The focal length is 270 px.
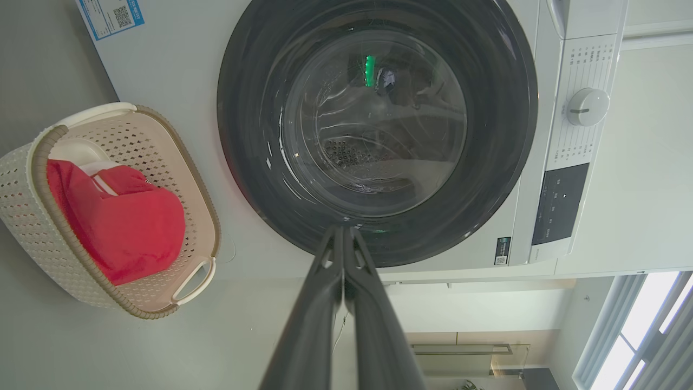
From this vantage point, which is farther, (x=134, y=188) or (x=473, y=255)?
(x=473, y=255)

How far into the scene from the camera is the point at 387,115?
445 mm

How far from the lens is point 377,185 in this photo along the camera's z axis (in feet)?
1.59

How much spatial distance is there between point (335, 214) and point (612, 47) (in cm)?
50.6

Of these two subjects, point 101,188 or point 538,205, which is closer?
point 101,188

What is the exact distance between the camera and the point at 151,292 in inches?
15.38

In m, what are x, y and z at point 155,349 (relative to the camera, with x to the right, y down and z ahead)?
(-0.369, 0.269, 0.480)

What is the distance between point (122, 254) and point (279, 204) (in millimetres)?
233

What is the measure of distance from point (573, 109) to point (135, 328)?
82.1 cm

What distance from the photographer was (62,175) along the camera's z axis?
29.8 centimetres

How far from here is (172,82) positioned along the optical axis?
0.39 m

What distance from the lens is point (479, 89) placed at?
37.7 centimetres

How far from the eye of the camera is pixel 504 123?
0.38 metres

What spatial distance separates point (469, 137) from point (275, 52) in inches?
12.49

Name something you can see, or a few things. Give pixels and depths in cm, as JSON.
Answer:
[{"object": "perforated steel drum", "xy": [352, 154], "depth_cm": 47.6}]

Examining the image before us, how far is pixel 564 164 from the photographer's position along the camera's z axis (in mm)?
452

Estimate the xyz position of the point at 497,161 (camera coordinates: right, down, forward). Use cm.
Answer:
(22.8, -7.0, 40.5)
